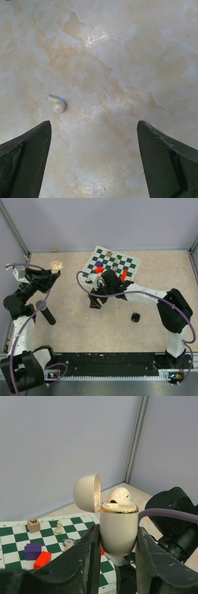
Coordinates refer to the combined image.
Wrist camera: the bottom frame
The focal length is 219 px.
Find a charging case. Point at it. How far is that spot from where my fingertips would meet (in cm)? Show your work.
Where the fingertips would meet: pixel (117, 532), depth ≈ 14.9 cm
Charging case: pixel (119, 527), depth ≈ 11.8 cm
Ahead = object depth − fingertip depth = 11.8 − 14.9 = -3.1 cm
Right of the fingertips ≈ 0.1 cm
Down from the fingertips ≈ -0.7 cm
Total distance = √(ahead² + right² + down²) = √((-3.1)² + 0.1² + (-0.7)²) = 3.2 cm
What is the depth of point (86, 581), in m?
0.08
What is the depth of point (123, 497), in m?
0.12
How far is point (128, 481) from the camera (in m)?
1.15
